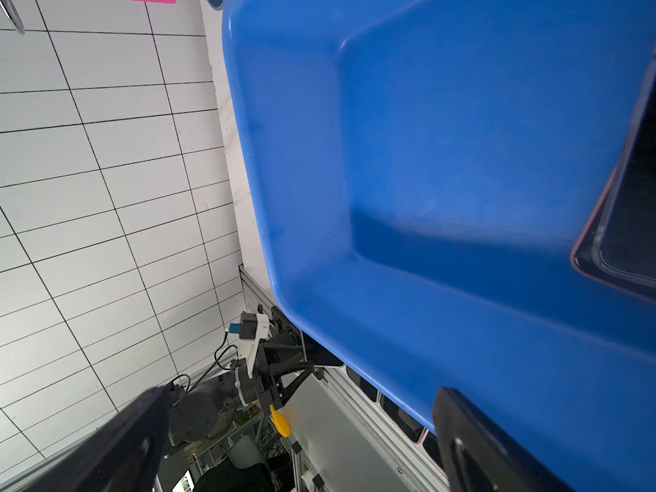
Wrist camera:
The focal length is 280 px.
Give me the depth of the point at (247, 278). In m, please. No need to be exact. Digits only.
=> 0.81
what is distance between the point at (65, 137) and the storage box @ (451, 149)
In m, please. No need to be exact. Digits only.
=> 0.67
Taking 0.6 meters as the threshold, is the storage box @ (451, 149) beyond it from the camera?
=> No
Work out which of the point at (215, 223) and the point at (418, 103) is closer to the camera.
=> point at (418, 103)
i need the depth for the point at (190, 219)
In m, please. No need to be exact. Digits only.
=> 0.69
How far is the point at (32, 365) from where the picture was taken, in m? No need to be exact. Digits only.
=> 0.56
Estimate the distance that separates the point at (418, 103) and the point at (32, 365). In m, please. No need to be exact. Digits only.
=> 0.88
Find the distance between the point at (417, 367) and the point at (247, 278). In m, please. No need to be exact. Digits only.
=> 0.67
